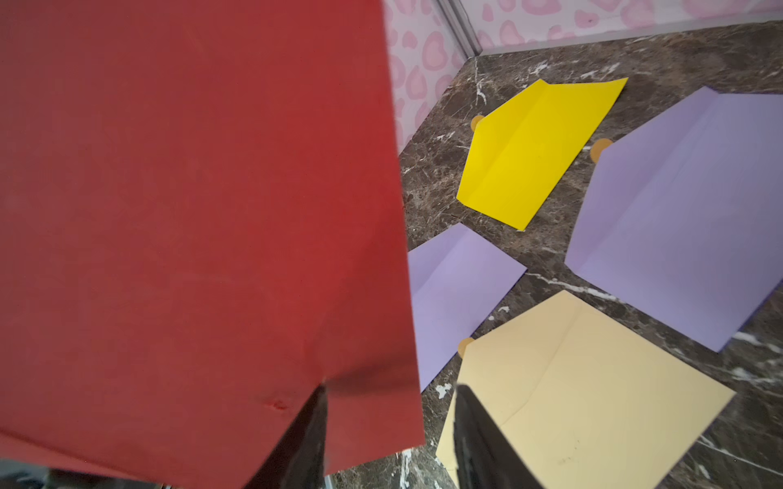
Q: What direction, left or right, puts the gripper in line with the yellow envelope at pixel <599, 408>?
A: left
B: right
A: B
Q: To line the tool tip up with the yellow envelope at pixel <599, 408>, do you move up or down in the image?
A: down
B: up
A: A
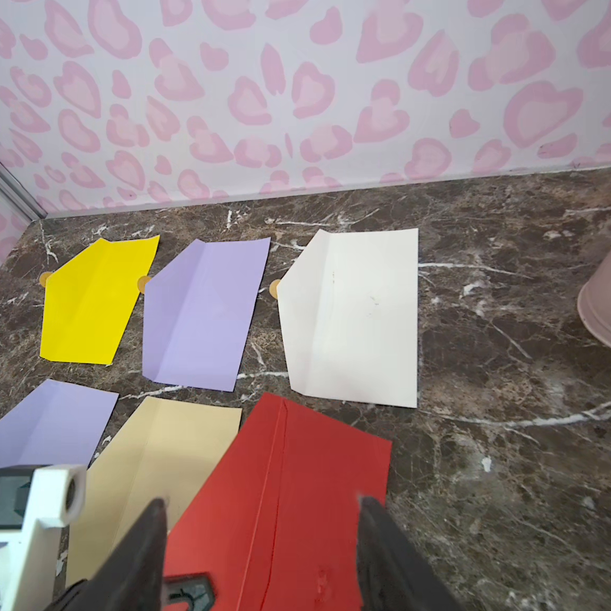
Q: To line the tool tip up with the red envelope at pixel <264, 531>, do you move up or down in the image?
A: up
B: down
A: B
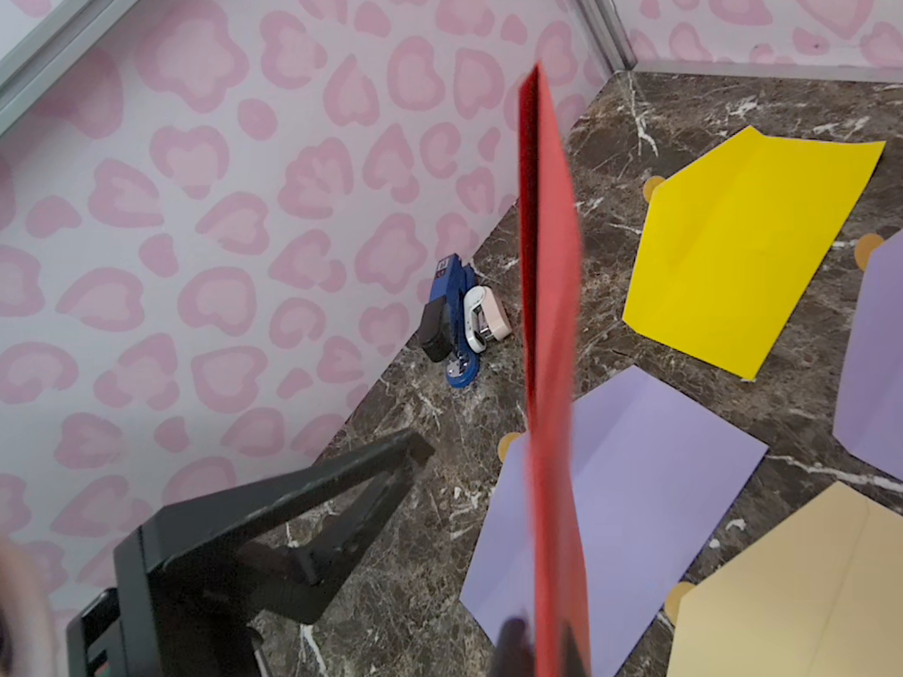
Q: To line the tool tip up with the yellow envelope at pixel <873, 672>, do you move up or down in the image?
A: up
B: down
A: B
